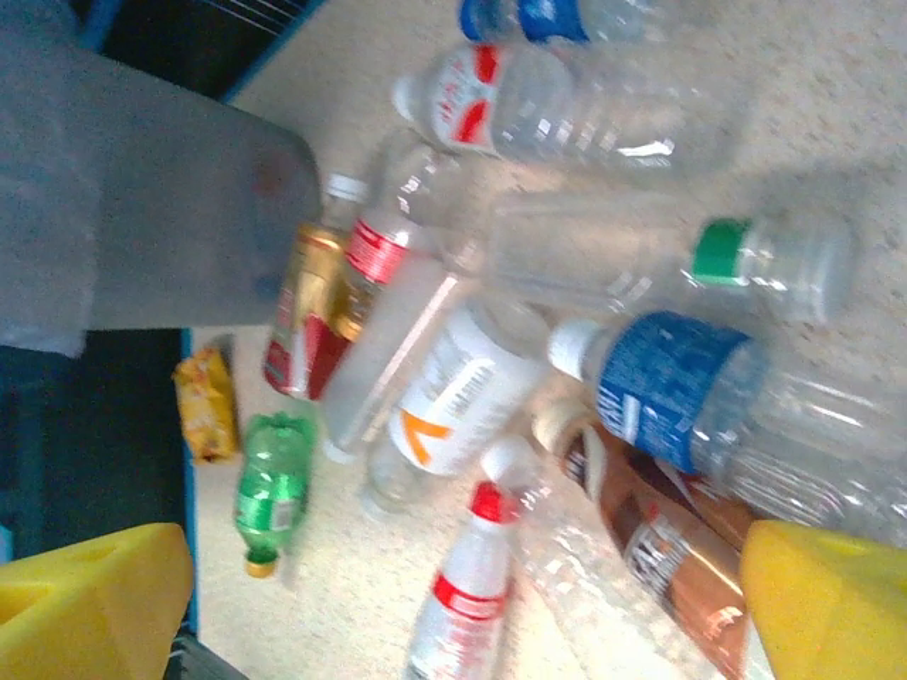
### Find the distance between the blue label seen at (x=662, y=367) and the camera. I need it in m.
0.224 m.

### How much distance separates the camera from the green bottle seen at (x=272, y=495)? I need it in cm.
51.1 cm.

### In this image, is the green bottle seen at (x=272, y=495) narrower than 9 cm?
Yep.

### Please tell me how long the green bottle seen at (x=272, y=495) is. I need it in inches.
6.4 in.

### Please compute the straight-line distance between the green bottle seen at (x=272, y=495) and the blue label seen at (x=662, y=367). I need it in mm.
403 mm.

